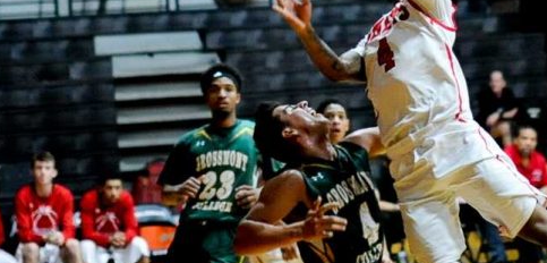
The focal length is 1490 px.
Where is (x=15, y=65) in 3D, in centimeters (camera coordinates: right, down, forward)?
(-295, -76, 1723)

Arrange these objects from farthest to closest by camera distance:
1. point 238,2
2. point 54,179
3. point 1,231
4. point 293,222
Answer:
point 238,2
point 54,179
point 1,231
point 293,222

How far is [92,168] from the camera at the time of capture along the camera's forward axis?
54.8 ft

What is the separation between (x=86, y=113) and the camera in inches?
673

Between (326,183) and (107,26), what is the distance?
1288 cm

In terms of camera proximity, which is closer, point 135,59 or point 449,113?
point 449,113

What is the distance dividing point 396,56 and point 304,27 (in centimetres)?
58

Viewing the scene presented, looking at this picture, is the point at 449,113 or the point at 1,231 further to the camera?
the point at 1,231

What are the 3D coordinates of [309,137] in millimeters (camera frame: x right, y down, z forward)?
(142, 24, 5819)

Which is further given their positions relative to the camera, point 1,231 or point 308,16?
point 1,231

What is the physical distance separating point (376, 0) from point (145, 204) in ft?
21.0

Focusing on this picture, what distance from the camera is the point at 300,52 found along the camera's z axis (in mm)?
18179

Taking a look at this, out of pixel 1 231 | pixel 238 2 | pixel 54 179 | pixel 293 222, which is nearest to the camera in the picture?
pixel 293 222

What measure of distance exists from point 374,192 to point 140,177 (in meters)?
8.92

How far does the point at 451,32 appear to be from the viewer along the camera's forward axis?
19.5 feet

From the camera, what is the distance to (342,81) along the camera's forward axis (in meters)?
6.21

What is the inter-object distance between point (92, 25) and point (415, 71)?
12.8m

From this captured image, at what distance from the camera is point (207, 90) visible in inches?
317

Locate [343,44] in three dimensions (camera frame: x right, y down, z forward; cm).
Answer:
(86, -106, 1810)

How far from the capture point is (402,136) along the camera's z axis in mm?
5894

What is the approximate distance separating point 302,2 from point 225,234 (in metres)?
1.95

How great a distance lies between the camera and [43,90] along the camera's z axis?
1712 cm

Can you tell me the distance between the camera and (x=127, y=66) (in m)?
18.2
